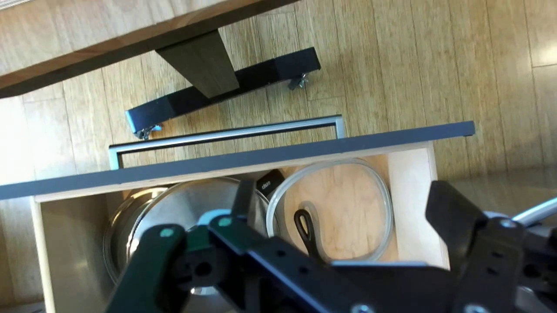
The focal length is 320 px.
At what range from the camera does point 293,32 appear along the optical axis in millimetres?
1104

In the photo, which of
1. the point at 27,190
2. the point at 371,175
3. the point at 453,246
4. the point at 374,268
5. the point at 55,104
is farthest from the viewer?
the point at 55,104

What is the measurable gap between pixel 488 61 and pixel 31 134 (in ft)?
5.220

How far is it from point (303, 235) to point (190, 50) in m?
0.414

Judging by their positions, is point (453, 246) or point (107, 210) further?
point (107, 210)

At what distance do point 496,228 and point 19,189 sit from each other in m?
0.520

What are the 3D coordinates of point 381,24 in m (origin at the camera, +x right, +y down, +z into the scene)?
(0.353, -0.464, 1.105)

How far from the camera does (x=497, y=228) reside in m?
0.115

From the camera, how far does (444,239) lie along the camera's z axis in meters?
0.144

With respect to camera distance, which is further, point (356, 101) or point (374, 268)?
point (356, 101)

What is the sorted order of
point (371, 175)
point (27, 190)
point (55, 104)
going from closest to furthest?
1. point (27, 190)
2. point (371, 175)
3. point (55, 104)

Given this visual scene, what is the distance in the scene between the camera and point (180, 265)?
9.9 centimetres

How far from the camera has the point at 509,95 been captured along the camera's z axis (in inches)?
43.88

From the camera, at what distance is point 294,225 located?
668mm

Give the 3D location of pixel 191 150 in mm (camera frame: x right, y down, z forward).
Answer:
(-126, -11, 455)

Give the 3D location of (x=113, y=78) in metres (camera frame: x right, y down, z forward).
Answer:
(-0.568, -0.273, 1.090)

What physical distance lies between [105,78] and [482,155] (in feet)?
4.339

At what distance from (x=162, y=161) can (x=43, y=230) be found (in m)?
0.217

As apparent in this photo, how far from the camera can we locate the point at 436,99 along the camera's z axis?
1.107 metres

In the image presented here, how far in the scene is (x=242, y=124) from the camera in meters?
1.110

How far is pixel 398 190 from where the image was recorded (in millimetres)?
623

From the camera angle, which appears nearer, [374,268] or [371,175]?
[374,268]

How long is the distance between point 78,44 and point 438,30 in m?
1.123
